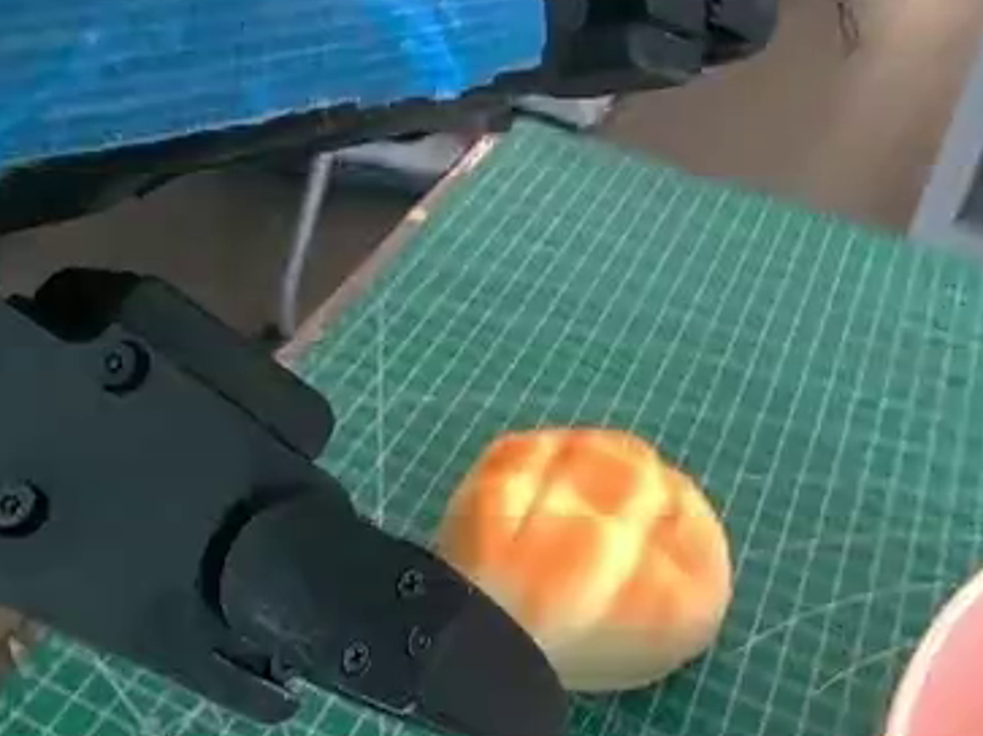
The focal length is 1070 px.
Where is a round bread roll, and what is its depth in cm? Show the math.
Pixel: (575, 526)
Edges: (498, 442), (694, 655)
Span in the image = sqrt((694 - 498)**2 + (655 - 442)**2) = 289 px
Actual span ~ 7.5 cm
Distance = focal length * actual span / span in the image = 1070 * 7.5 / 289 = 27.8 cm
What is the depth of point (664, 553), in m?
0.27
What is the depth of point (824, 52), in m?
2.13
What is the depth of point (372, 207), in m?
1.66
